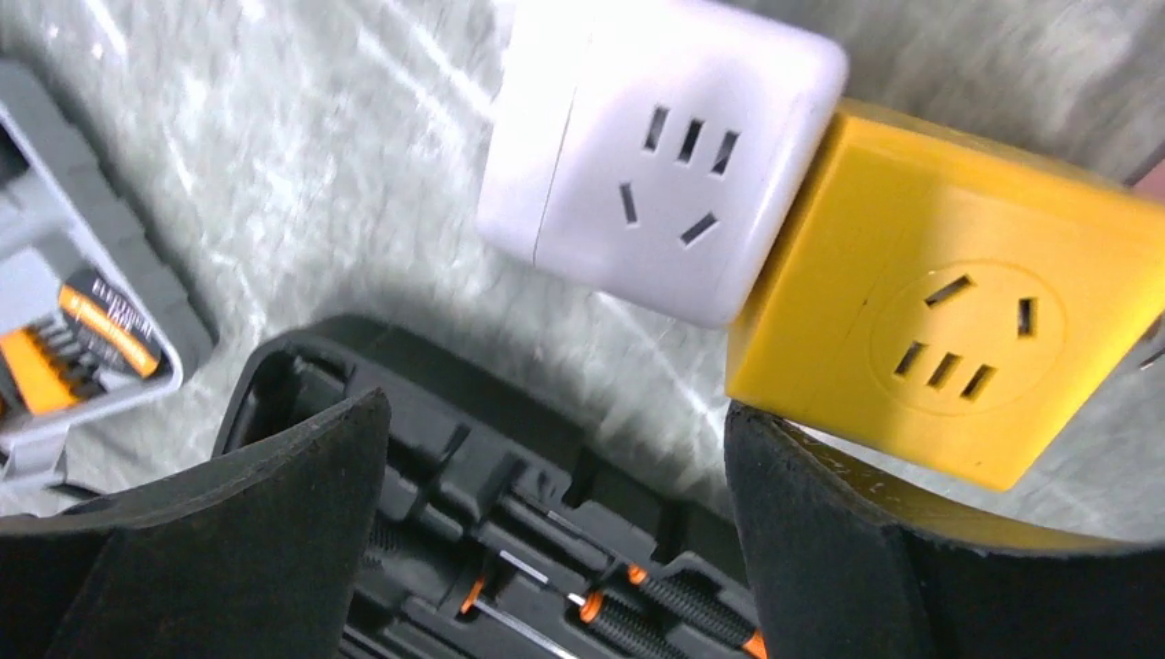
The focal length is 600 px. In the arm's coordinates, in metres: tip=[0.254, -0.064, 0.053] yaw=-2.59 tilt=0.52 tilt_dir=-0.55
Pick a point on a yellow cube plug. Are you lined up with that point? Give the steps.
Yellow cube plug: at (956, 298)
Going straight down, the gripper lands at: (598, 330)
Offset right in the picture ≈ 0.077 m
Offset up in the picture ≈ 0.041 m
Picture right, in the arm's axes = (cos(yaw), sin(yaw)) = (cos(-2.59), sin(-2.59)) = (-0.852, -0.524)
Picture up, in the arm's axes = (-sin(yaw), cos(yaw)) = (0.524, -0.852)
Move = offset right × picture right + offset up × picture up = 0.077 × (-0.852, -0.524) + 0.041 × (0.524, -0.852) = (-0.044, -0.075) m
Goal = tip + move = (0.254, -0.064) + (-0.044, -0.075) = (0.210, -0.139) m
Distance to move = √((-0.044)² + (-0.075)²) = 0.087 m
Lined up (within 0.02 m)? 0.087 ≥ 0.02, so no
